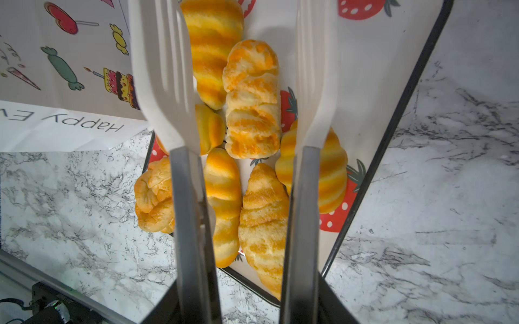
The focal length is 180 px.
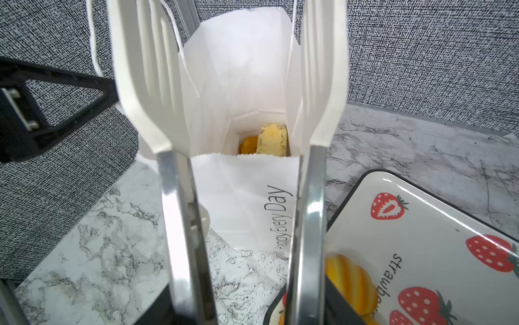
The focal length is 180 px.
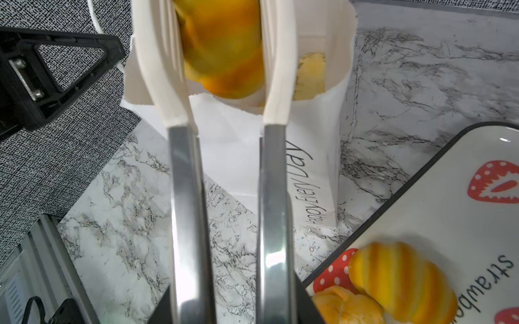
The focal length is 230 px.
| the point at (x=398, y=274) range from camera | 24.9 centimeters. |
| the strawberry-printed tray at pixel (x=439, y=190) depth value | 30.7 centimeters. |
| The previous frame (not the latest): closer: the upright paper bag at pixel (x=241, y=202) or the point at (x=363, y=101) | The upright paper bag at pixel (x=241, y=202). |
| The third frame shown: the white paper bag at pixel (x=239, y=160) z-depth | 16.4 centimeters. |
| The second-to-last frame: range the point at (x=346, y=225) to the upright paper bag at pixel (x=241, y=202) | 24.9 centimeters. |
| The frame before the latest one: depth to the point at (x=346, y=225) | 32.2 centimeters. |
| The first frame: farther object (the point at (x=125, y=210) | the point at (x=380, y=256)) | The point at (x=125, y=210). |
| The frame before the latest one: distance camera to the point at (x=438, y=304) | 25.2 centimeters. |
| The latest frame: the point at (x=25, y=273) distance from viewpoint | 45.2 centimeters. |
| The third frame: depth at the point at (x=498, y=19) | 36.7 centimeters. |
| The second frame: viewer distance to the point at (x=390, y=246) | 29.7 centimeters. |
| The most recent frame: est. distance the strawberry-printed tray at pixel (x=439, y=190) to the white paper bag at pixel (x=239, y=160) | 27.1 centimeters. |
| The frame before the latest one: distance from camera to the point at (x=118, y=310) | 31.2 centimeters. |
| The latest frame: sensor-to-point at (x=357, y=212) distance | 32.8 centimeters. |
